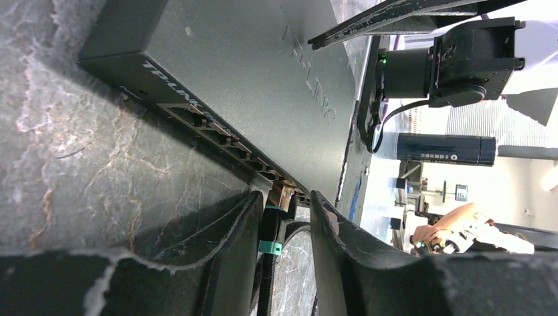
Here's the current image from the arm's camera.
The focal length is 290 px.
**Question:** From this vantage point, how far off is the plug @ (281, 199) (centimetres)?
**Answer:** 14.0 cm

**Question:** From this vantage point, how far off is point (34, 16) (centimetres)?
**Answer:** 6.4 cm

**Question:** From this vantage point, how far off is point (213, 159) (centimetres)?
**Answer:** 12.1 cm

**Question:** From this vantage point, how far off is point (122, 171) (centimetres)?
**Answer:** 8.5 cm

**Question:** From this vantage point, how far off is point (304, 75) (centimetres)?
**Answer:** 13.2 cm

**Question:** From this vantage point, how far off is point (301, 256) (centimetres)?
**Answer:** 21.8 cm

